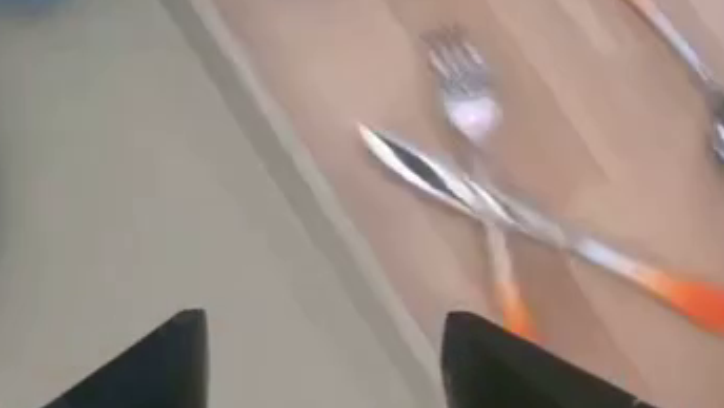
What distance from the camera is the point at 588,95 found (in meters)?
0.396

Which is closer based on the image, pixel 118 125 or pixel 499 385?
pixel 499 385

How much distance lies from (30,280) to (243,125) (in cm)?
14.4

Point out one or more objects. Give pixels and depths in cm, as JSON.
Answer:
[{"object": "cutlery", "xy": [544, 221], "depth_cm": 38.1}, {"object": "fork", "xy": [461, 93], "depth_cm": 38.3}]

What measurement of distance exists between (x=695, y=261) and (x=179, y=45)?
306 millimetres

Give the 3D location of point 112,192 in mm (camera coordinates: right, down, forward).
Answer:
(-136, -7, 357)

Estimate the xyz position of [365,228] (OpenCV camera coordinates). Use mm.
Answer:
(0, 13, 375)

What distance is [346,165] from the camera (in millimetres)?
376

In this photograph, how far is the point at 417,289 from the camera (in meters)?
0.376

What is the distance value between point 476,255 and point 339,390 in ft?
0.342

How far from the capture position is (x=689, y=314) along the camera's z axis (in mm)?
389

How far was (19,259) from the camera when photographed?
13.71 inches

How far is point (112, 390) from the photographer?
0.238 ft

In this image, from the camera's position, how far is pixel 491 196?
37.7 centimetres

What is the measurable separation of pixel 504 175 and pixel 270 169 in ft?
0.418

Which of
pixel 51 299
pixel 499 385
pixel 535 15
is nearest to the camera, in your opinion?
pixel 499 385

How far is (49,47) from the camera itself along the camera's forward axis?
358 mm
